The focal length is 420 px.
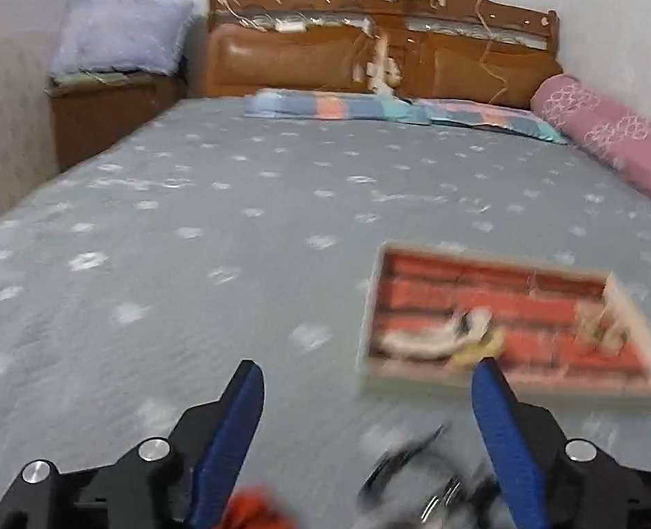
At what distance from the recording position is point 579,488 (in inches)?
2.42

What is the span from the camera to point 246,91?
1.816 metres

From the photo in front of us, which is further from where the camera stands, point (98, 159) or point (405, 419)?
point (98, 159)

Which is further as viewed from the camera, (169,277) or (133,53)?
(133,53)

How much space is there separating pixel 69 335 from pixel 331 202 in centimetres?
50.2

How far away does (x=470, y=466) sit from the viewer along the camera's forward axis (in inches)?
11.29

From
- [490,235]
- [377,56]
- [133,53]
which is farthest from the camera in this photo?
[377,56]

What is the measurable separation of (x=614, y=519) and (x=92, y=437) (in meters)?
0.344

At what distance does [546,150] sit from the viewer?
1.335m

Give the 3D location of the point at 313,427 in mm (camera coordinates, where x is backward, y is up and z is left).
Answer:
(-322, -130, 11)

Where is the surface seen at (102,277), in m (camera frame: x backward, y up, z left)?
(-0.491, -0.016, 0.286)

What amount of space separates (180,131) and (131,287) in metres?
0.914

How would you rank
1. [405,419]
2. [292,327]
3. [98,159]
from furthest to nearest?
[98,159] > [292,327] > [405,419]

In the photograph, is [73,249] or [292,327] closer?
[292,327]

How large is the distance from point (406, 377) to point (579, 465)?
0.902 ft

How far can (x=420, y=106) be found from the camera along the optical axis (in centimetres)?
157.6

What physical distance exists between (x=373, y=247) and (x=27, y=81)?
179.8 cm

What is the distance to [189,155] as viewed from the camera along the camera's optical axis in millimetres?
1002

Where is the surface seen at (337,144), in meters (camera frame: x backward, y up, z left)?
(-1.168, 0.338, -0.030)

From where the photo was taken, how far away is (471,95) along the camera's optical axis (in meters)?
1.793

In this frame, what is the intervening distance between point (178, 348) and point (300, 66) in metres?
1.698

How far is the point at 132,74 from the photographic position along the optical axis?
1585 millimetres

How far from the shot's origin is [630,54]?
4.029 feet
